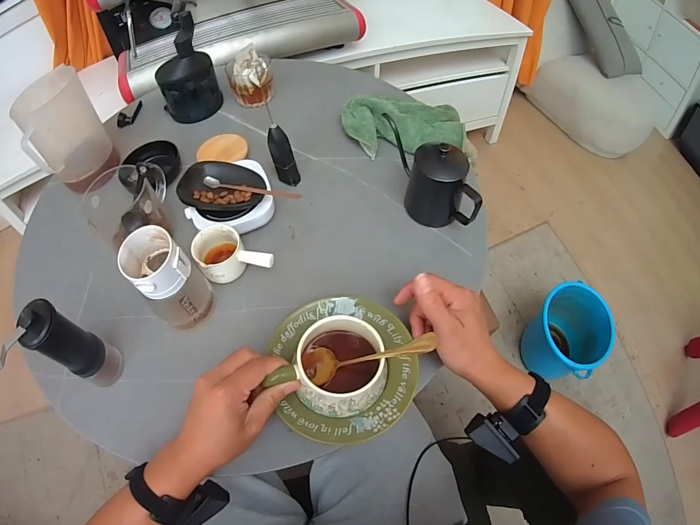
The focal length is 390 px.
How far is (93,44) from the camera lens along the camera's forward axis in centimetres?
89.4

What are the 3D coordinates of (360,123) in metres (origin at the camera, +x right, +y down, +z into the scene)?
(0.022, -0.218, 0.588)

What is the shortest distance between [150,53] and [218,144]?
411mm

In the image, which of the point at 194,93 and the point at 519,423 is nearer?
the point at 519,423

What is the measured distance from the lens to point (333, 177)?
0.570 m

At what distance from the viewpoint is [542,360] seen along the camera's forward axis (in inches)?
41.09

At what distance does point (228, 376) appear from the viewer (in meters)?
0.321

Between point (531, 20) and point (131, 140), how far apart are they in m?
1.634

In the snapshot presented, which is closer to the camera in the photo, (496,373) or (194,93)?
(496,373)

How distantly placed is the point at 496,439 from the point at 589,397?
862 mm

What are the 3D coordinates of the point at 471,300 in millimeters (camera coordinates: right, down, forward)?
(127, 38, 388)

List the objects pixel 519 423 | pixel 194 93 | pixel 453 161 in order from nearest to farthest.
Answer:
1. pixel 519 423
2. pixel 453 161
3. pixel 194 93

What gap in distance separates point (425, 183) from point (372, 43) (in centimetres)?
65.7

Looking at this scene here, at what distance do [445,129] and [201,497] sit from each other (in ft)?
1.998

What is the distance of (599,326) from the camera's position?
0.877 m

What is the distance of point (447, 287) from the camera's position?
15.43 inches

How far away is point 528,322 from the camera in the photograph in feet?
3.713

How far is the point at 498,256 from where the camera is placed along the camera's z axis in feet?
4.164

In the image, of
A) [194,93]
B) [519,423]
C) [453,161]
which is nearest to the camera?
[519,423]

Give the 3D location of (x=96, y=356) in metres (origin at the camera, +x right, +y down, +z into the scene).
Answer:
(-0.284, 0.110, 0.364)

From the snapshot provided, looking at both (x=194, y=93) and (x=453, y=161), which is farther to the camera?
(x=194, y=93)

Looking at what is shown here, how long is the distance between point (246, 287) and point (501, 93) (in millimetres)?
1268

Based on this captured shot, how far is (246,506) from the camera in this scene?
1.534 ft
